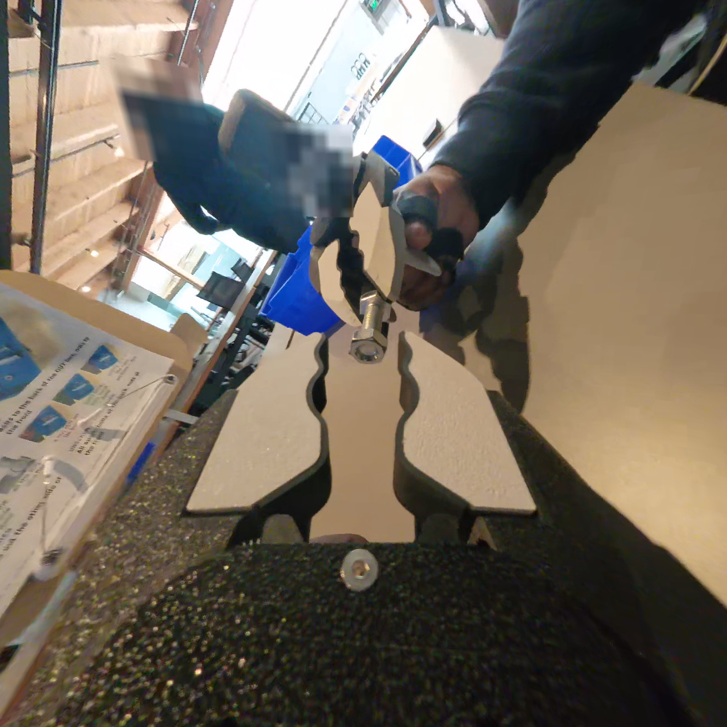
[request] So how far is the nut near <367, 346> from point <578, 39>?
[reply] 302 mm
[request] Any idea how far point <320, 9> is from point <682, 17>?
[reply] 6518 mm
[request] For the log: distance between point <618, 108> and point <721, 393>?
[reply] 269 mm
[request] How much more depth does point <320, 9> have than point <578, 39>?
[reply] 4210 mm
[request] If I'm looking through this camera, how far away is the nut near <367, 346>?
[reply] 142 mm
[request] From the camera, how far is point <358, 36>?
[reply] 4641 mm
